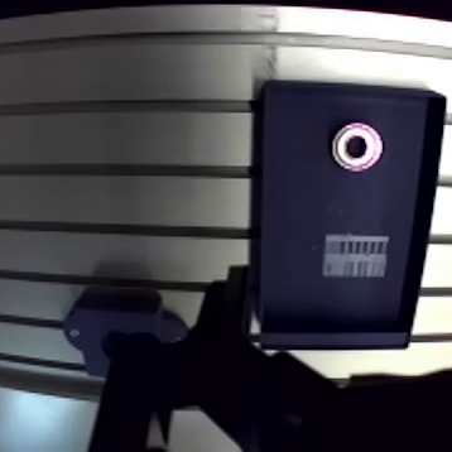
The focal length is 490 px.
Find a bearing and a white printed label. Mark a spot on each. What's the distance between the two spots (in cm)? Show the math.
Bearing: pixel (357, 145), depth ≈ 34.5 cm
White printed label: pixel (357, 255), depth ≈ 38.2 cm
Gap in the image plane ≈ 8.2 cm
Depth gap = 38.2 − 34.5 = 3.7 cm
Total distance = √(gap in the image plane² + depth gap²) = √(8.2² + 3.7²) = 9.0 cm
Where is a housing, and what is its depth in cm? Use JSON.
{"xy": [118, 323], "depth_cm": 38.2}
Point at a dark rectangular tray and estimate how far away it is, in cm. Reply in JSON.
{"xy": [288, 219], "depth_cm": 36.9}
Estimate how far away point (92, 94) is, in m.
0.336
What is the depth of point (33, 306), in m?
0.404
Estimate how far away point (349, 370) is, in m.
0.434
